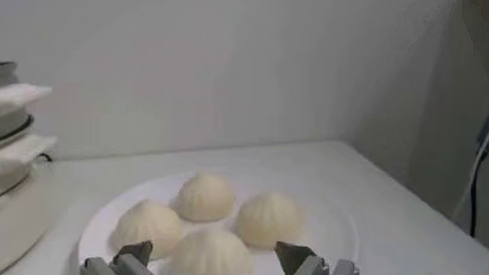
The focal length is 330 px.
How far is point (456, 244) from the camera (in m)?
0.417
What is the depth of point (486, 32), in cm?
57.9
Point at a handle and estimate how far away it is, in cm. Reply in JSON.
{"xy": [10, 158], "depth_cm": 34.2}
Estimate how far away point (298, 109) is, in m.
0.632
